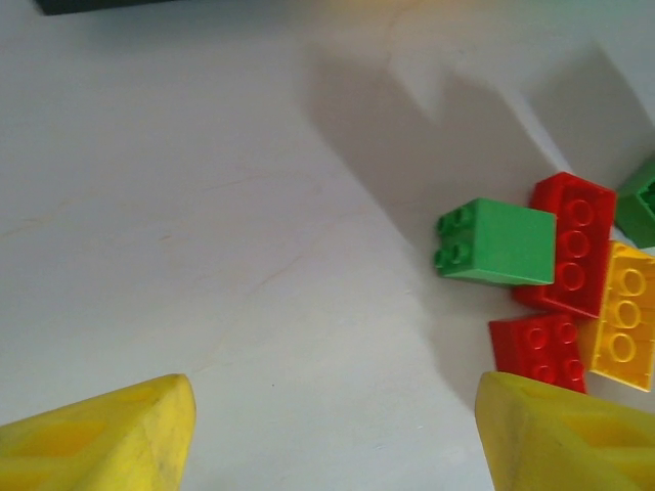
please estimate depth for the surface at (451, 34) 22.1 cm, roughly.
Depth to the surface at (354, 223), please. 19.1 cm.
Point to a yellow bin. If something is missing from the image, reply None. None
